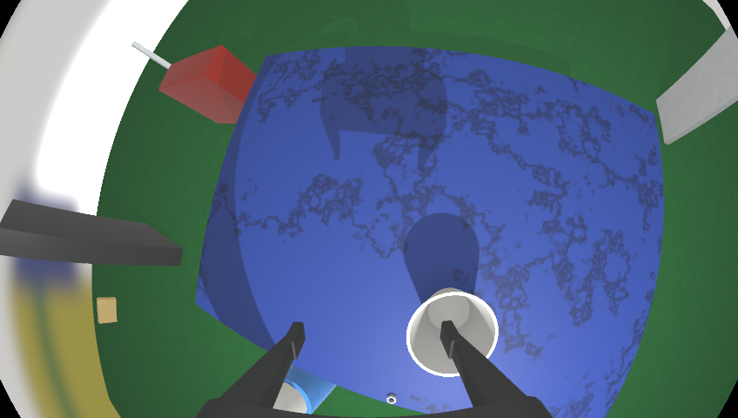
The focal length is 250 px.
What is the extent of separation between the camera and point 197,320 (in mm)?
1260

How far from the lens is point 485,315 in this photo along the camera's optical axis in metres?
0.21

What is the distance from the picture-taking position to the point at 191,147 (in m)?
1.49

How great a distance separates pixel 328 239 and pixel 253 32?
6.812ft

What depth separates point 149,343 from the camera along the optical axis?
1431mm

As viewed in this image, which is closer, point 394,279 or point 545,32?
point 394,279

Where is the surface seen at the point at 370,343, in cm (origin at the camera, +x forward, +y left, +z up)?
(31.3, -0.2, -18.4)

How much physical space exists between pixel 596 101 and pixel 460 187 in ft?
0.97

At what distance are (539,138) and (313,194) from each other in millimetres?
340

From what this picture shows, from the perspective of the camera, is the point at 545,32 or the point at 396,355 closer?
the point at 396,355

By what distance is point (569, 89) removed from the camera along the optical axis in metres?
0.28

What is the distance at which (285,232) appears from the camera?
37.3 centimetres

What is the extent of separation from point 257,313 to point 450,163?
0.38m

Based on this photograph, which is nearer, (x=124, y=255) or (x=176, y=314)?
(x=124, y=255)

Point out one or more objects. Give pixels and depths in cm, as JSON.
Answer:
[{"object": "nut", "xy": [390, 401], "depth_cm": 28.8}, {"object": "cup", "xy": [464, 320], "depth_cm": 28.2}]

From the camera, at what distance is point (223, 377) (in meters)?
1.16

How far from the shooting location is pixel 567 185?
271 mm

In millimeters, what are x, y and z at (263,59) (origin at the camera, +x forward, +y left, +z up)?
(1424, 727, 1026)
